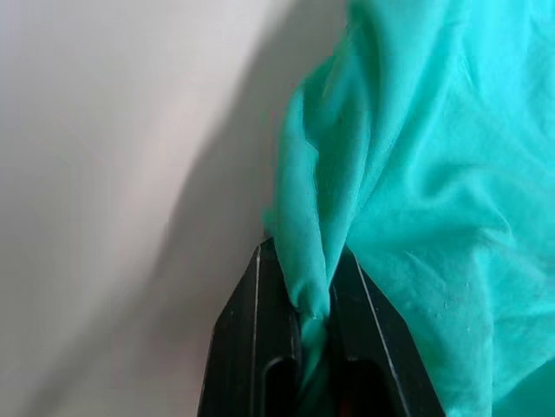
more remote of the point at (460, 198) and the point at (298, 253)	The point at (460, 198)
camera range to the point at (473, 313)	3 inches
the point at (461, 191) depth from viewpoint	4 inches
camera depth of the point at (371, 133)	3 inches
